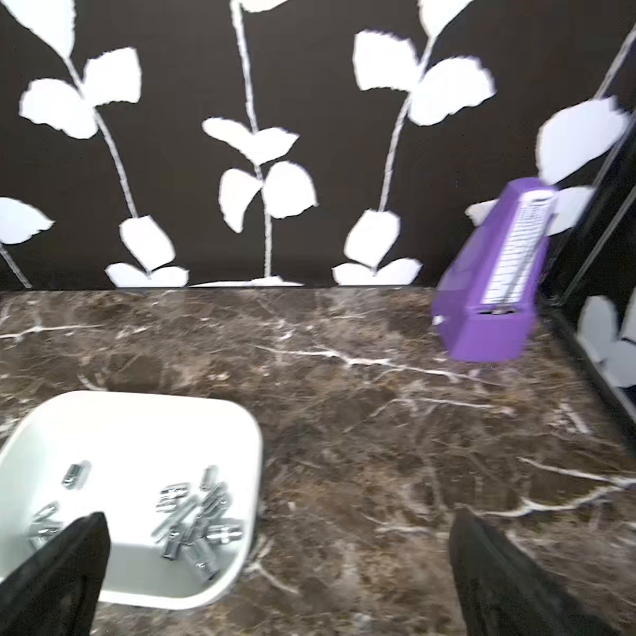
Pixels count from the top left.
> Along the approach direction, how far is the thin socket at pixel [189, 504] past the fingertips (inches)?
The thin socket at pixel [189, 504] is 7.0 inches ahead.
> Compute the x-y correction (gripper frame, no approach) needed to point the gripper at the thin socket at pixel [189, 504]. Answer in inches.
The sideways and vertical offset from the gripper's axis to the thin socket at pixel [189, 504] is 3.4 inches left and 8.5 inches down.
